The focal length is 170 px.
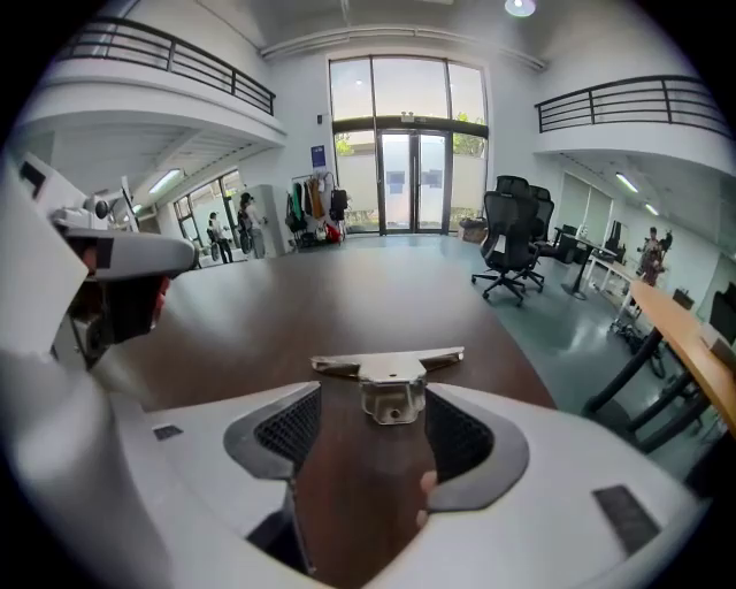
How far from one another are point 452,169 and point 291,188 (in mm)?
3557

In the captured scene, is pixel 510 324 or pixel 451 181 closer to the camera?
pixel 510 324

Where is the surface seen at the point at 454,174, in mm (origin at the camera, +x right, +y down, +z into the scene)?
(1874, -2807, 3182)

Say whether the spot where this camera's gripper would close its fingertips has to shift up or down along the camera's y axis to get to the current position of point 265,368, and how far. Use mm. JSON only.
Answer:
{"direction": "down", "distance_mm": 54}

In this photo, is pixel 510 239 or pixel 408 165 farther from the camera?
pixel 408 165

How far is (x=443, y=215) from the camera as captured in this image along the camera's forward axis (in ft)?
12.225

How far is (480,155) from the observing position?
2.856 metres

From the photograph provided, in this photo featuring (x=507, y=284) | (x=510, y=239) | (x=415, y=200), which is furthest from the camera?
(x=415, y=200)

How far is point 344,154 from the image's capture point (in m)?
3.105

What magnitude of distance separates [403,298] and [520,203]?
1.525m

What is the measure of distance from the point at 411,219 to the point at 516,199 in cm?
304.6

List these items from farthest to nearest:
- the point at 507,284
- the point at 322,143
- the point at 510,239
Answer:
the point at 322,143, the point at 507,284, the point at 510,239

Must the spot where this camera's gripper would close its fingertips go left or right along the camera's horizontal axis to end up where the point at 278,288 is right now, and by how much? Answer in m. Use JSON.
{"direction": "left", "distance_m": 0.244}

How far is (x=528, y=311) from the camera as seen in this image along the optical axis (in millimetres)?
1393

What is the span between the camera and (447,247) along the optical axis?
3.071 meters

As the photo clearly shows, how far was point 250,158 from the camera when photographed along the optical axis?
2764mm

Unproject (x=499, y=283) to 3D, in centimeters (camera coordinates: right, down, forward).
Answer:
(136.4, -15.9, 159.3)

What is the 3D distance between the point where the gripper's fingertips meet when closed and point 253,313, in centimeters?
35.0

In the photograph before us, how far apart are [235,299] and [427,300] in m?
0.492

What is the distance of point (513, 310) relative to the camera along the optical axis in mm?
1427

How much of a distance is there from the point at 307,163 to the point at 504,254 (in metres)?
3.871

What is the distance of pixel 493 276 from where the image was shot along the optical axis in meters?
1.748

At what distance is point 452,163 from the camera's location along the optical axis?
3.055 metres

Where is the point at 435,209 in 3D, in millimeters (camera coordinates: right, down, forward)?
(1508, -2105, 3703)

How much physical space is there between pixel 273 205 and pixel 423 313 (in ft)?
14.336

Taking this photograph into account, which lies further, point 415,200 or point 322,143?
point 415,200

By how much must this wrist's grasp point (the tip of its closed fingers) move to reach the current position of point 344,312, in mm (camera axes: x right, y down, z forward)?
(-45, -26, 219)
